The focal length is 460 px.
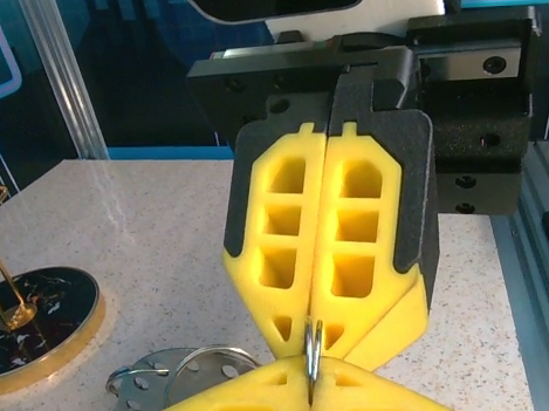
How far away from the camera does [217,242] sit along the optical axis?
0.555 metres

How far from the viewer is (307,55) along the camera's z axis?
0.132 meters

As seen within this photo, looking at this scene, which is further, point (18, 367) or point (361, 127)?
point (18, 367)

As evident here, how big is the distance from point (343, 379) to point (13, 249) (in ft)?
2.059

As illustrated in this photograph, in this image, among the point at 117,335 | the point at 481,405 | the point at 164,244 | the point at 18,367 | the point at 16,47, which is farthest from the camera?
the point at 16,47

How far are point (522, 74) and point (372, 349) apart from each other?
0.279 ft

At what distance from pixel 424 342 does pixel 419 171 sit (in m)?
0.319

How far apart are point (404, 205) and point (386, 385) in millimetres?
42

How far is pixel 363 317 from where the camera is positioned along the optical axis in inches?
3.92

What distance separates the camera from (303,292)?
0.106 meters

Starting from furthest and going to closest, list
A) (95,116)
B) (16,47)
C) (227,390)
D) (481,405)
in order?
(95,116) → (16,47) → (481,405) → (227,390)

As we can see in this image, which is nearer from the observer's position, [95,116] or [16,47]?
[16,47]

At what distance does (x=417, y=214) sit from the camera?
0.329 feet

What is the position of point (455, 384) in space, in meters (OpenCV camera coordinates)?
(0.141, 0.139, 0.341)

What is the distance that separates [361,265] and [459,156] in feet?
0.196

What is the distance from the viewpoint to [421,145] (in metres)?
0.105

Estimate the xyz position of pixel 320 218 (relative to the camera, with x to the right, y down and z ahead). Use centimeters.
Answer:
(1.1, 0.3, 11.0)

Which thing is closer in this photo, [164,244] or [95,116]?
[164,244]

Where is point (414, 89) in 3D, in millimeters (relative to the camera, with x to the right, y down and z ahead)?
(37, -30, 118)

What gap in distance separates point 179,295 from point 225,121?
36.3 centimetres

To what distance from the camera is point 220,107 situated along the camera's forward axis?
14.7 centimetres

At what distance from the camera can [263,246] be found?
114 mm

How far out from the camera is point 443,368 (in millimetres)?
355
